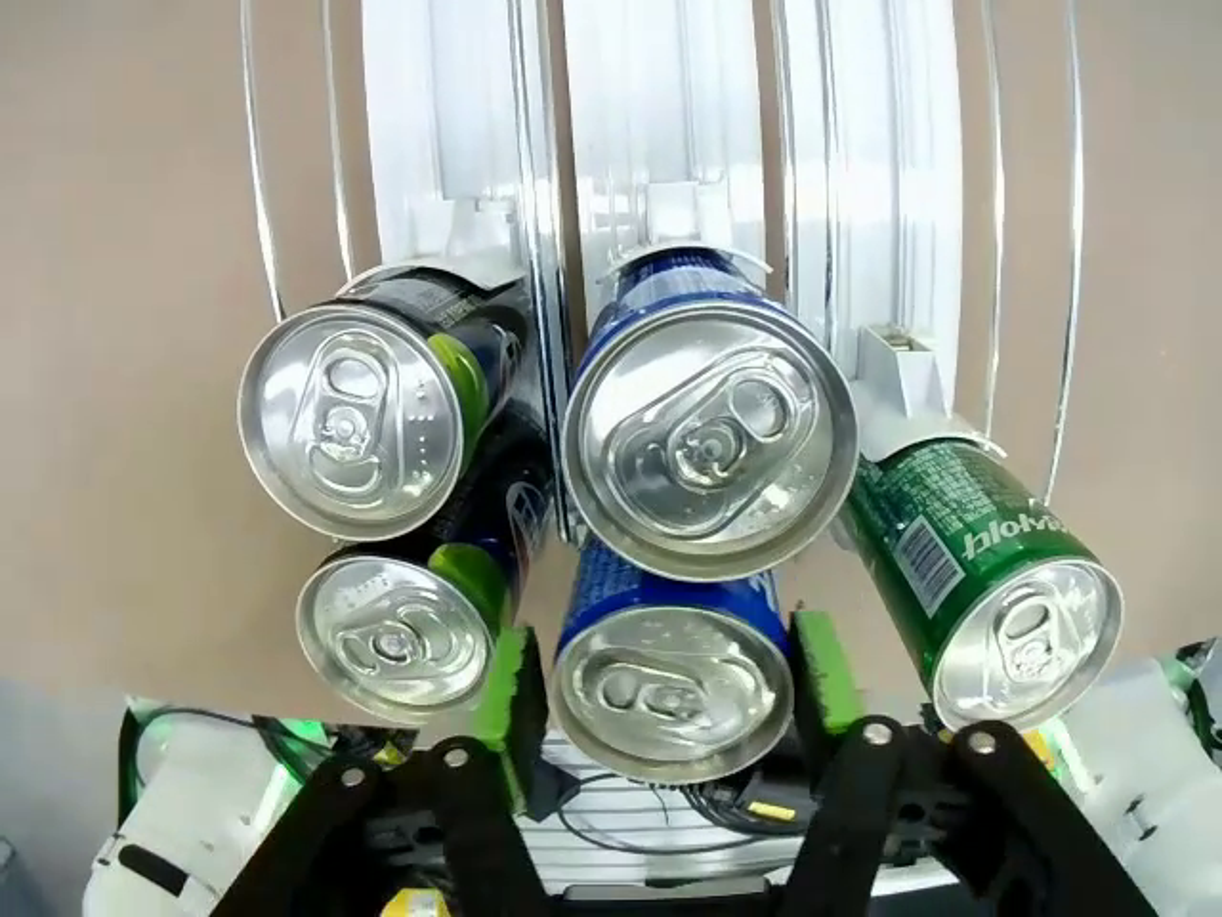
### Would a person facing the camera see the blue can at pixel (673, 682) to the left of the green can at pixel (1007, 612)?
No

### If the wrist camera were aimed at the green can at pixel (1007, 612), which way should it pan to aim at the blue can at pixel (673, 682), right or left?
Left

